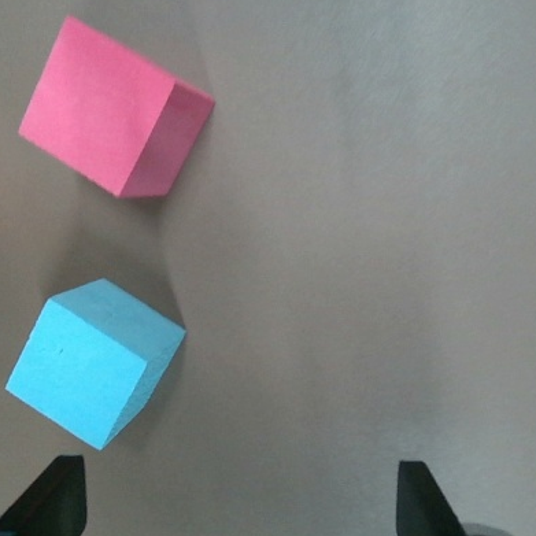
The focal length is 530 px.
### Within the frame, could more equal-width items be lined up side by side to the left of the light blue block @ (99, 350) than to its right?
no

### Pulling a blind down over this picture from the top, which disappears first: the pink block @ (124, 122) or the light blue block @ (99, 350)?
the pink block

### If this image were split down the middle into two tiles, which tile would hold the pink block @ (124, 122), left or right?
left

